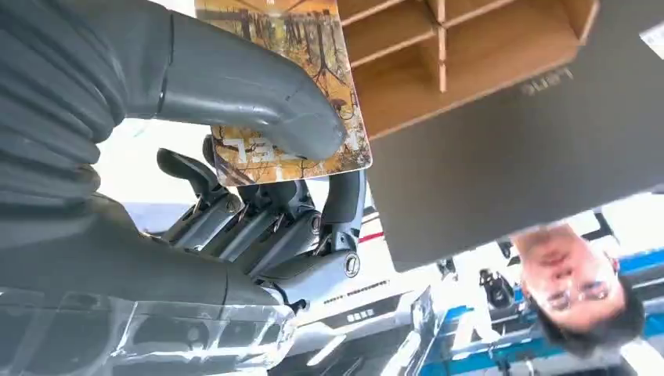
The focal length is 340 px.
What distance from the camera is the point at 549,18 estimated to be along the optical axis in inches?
9.52

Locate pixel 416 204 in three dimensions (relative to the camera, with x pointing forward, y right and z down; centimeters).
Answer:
(33.8, 8.3, 1.3)

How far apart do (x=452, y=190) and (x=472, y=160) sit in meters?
0.033

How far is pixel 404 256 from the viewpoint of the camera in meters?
0.331

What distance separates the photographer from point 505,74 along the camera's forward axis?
0.812 ft

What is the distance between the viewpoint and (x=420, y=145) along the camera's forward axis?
0.342m

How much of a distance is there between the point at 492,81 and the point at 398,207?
147mm

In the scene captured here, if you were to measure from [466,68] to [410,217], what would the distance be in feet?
0.483

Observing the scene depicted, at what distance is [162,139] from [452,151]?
12.21 inches

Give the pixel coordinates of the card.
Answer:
(332,84)

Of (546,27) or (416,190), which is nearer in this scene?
(546,27)

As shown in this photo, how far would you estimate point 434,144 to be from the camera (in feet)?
1.104

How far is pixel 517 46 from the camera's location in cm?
24.6

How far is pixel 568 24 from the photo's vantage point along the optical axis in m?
0.239

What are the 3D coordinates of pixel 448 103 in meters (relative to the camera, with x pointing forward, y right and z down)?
(0.258, 0.088, -0.067)

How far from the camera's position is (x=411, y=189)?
0.342 m
